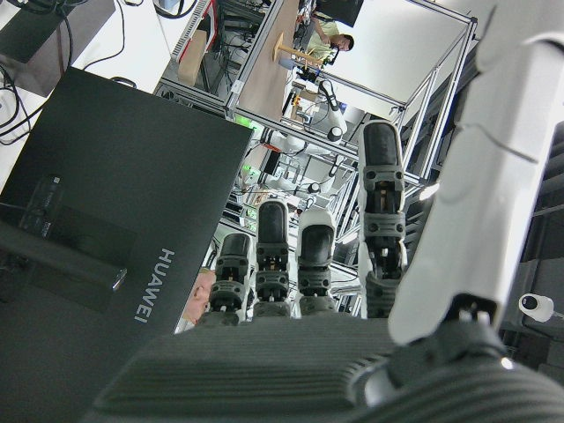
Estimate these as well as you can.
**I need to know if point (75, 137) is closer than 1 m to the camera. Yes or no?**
Yes

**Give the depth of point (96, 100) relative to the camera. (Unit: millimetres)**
631 mm

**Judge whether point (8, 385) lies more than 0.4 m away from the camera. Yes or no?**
Yes

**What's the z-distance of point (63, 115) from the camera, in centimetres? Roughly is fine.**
62 cm

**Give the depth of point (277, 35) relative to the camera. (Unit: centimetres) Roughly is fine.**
269 cm

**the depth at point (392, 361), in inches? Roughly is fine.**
3 in

